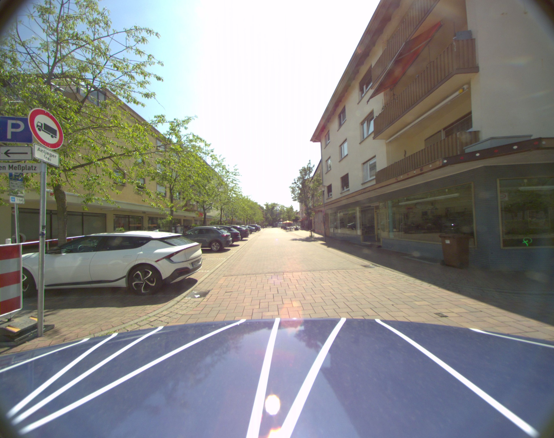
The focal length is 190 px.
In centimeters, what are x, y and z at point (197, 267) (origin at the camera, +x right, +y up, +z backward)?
(-238, -137, -578)

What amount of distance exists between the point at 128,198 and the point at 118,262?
56.1 feet

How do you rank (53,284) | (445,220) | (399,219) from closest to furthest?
(53,284), (399,219), (445,220)

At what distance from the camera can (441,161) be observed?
657 centimetres

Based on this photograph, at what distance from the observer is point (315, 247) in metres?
14.0

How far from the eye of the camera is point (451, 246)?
19.9 feet

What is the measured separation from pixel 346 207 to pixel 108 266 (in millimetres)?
15138

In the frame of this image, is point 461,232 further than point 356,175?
No

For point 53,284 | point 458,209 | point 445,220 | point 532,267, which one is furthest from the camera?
point 445,220

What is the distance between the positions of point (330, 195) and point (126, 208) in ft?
66.6

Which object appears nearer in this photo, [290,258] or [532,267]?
[532,267]

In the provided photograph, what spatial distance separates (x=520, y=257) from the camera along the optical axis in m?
5.68

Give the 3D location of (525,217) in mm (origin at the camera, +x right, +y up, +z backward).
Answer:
(11499, 171, -9054)

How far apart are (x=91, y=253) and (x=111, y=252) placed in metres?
0.40

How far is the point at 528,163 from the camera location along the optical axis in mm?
5388

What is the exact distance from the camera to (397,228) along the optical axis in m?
13.6

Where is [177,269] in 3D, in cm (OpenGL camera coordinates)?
(-250, -119, -484)

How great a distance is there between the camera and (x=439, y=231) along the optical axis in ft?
35.9

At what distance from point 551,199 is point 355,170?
9663 mm

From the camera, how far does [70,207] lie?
505 inches

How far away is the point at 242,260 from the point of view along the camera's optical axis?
9873mm

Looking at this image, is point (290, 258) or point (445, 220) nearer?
point (290, 258)

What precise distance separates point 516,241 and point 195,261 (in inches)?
538
